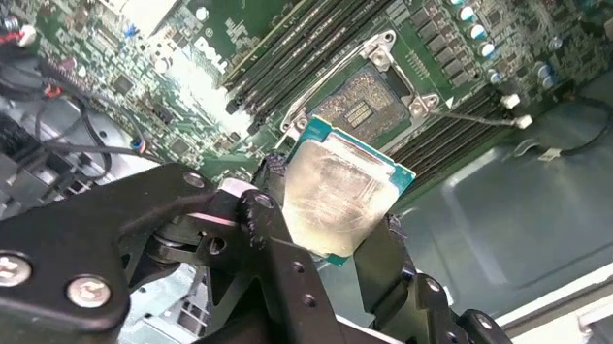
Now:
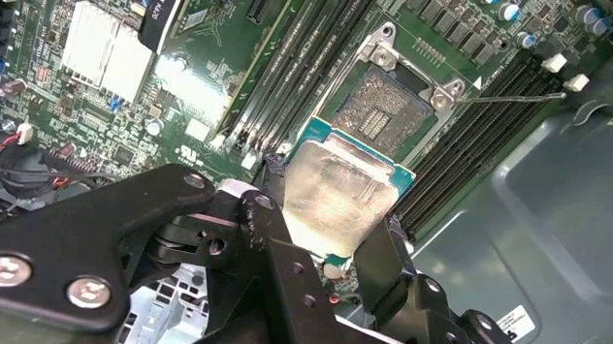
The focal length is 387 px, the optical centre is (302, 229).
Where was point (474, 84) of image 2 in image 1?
[446, 102]
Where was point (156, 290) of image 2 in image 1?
hidden
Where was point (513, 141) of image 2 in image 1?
[466, 159]
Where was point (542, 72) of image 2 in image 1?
[500, 105]
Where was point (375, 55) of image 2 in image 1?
[374, 55]
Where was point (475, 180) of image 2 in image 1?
[429, 185]
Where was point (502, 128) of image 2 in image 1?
[460, 145]
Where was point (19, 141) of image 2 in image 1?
[20, 42]
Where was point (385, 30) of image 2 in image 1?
[387, 36]
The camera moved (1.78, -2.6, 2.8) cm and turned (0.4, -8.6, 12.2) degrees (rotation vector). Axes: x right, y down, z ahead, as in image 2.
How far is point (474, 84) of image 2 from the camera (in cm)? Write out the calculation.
In image 1: (446, 102)
Lens distortion: small
With the camera's turn undone = (446, 102) rotated by (-0.4, 8.6, -12.2) degrees = (483, 61)
Shift in y = 61 - 84 = -23 px
Pixels from centre = 61 - 229 = -168 px
Depth = (focal length × move down - pixels from centre × move ahead) / shift = (387 × (-2.6) - (-168) × 2.8) / (-23) = (-1006.2 - (-470.4)) / (-23) = -535.8 / (-23) = 23.3 cm
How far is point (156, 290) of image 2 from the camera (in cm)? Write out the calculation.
In image 1: hidden, so can't triangulate
Estimated depth ≈ 31.8 cm
